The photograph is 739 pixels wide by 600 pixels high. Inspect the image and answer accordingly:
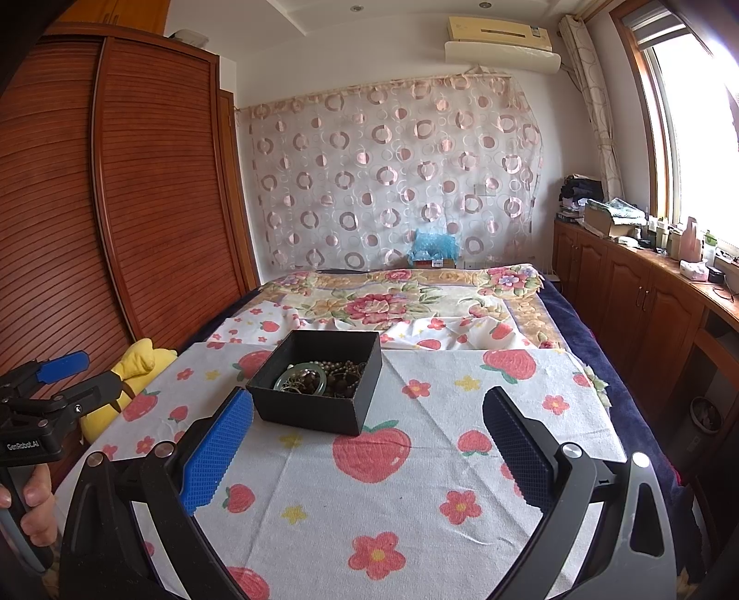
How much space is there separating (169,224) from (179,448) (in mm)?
1179

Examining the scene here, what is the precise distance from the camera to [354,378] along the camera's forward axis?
354 millimetres

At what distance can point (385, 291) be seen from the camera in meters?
1.35

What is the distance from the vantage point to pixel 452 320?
1.02m

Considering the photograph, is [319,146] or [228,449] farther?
[319,146]

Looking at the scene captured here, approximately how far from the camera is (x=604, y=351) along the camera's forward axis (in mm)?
1187

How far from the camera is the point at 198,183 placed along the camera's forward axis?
102.8 centimetres

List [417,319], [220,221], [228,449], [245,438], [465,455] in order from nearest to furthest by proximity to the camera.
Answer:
[228,449]
[465,455]
[245,438]
[417,319]
[220,221]

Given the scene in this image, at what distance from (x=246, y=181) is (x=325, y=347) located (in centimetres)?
226.4

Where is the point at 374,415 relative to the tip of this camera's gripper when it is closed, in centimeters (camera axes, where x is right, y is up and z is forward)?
(0.6, -8.2, 17.9)

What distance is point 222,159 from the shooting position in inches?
45.21

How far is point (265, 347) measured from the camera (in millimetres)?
468

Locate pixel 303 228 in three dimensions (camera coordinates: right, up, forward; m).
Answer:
(-0.522, 0.669, 2.195)

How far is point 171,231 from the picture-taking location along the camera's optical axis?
35.86 inches

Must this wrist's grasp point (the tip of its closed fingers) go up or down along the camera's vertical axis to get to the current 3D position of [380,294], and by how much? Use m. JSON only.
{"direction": "up", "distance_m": 0.113}

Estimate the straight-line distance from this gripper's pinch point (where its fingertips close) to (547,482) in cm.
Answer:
8.9

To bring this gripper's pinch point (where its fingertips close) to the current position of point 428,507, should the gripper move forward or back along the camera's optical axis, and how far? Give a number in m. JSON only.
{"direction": "forward", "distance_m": 0.068}

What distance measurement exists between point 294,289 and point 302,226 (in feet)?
3.23

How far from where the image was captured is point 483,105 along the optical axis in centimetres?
151.8

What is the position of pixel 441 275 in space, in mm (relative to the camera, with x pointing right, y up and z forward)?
(367, 180, 1395)

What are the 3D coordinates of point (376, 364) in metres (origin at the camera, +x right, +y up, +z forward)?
(0.010, -0.066, 0.348)

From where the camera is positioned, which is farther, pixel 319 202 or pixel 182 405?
pixel 319 202

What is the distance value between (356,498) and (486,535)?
11.9 cm

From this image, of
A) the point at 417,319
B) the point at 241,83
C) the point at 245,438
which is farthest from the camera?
the point at 241,83

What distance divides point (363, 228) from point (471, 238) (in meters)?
0.82

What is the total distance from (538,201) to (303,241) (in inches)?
74.37

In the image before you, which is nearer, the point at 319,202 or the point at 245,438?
the point at 245,438
